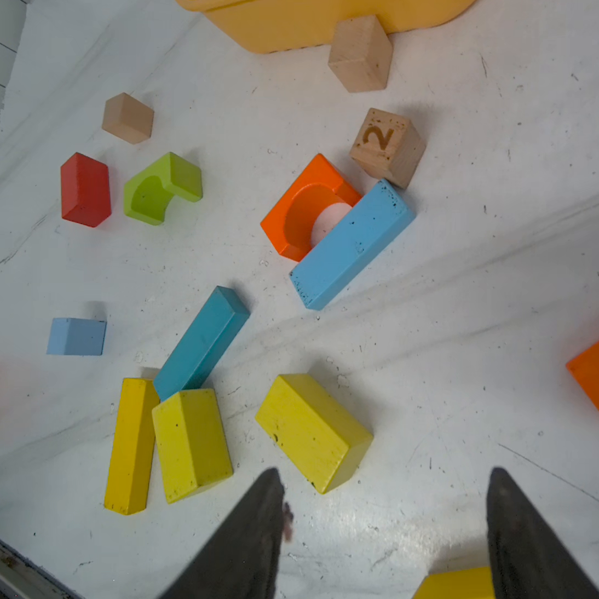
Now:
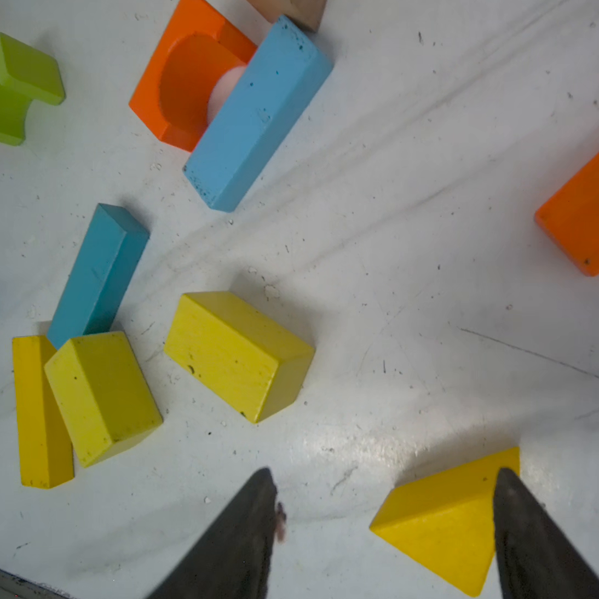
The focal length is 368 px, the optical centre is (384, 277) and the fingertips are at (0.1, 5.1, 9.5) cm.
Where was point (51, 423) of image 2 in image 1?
[140, 457]
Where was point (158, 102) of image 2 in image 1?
[283, 228]
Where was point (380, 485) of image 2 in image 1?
[415, 570]
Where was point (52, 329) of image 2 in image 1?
[159, 378]
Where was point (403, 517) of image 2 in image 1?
out of view
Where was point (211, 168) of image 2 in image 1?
[312, 277]
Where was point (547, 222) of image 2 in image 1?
[575, 373]
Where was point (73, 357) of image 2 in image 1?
[178, 407]
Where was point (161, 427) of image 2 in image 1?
[231, 478]
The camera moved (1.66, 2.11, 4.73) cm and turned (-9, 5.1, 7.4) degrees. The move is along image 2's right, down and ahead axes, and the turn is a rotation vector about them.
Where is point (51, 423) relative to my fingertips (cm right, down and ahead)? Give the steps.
In image 1: (140, 457)
Lens distortion: small
Without the rotation = (140, 457) rotated by (9, -5.1, -7.4) degrees = (131, 429)
Disparity in x = 131 - 51 = 80 px
Pixels from centre = 131 - 384 = -253 px
Depth = (focal length * move right - pixels from centre * move ahead) / disparity = (368 * 1.66 - (-253) * 4.73) / 80 = (610.88 - (-1196.69)) / 80 = 1807.57 / 80 = 22.6 cm
Right of the camera ≈ -20.4 cm
Down from the camera ≈ 8.4 cm
Offset = (right, down, depth) - fingertips = (-20.4, 8.4, 22.6) - (0.1, 5.1, 9.5) = (-20.5, 3.3, 13.1) cm
Between the fingers? no
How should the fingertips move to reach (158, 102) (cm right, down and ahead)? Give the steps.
In image 1: (283, 228)
Lens distortion: small, but non-square pixels can throw off triangulation
Depth ≈ 17.4 cm
Right of the camera ≈ -10.7 cm
Down from the camera ≈ -7.7 cm
Offset = (right, down, depth) - fingertips = (-10.7, -7.7, 17.4) - (0.1, 5.1, 9.5) = (-10.8, -12.8, 7.9) cm
Between the fingers? no
